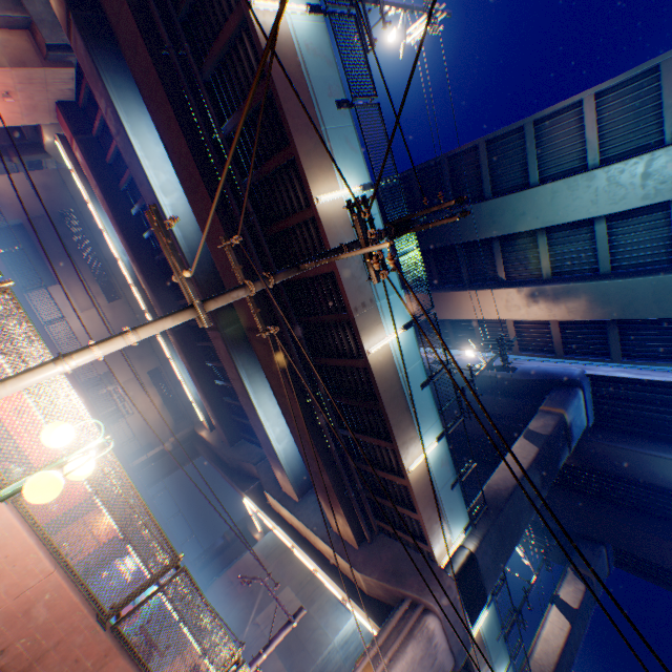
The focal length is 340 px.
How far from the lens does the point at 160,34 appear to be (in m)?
10.4

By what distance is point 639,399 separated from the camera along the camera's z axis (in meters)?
20.8

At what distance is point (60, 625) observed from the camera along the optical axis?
4723 mm

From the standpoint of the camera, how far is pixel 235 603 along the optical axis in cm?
2683

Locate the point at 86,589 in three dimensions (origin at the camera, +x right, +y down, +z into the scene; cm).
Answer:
(-362, 368, 487)

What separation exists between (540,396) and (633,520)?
1066 cm

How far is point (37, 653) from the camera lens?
4582 millimetres

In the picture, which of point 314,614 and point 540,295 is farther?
point 314,614

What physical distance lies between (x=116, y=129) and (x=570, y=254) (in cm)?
2425

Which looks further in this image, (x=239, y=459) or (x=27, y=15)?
(x=239, y=459)

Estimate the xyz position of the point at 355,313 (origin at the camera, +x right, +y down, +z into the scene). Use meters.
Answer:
(0.64, -0.74, 11.00)

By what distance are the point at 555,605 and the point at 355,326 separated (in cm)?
2698

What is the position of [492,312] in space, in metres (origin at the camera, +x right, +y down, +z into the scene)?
(10.45, -1.57, 22.36)

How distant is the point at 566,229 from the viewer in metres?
18.7

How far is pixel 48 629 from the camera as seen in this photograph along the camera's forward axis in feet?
15.3

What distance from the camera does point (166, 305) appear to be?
2577 centimetres

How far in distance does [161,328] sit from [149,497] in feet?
90.0

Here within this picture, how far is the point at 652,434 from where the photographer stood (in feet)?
69.3

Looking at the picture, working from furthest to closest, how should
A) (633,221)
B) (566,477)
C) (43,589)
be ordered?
(566,477) > (633,221) > (43,589)

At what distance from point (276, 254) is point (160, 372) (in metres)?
40.0

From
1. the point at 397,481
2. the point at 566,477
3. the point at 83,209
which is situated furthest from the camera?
the point at 83,209

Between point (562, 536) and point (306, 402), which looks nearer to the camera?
point (306, 402)

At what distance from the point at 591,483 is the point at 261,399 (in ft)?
84.1
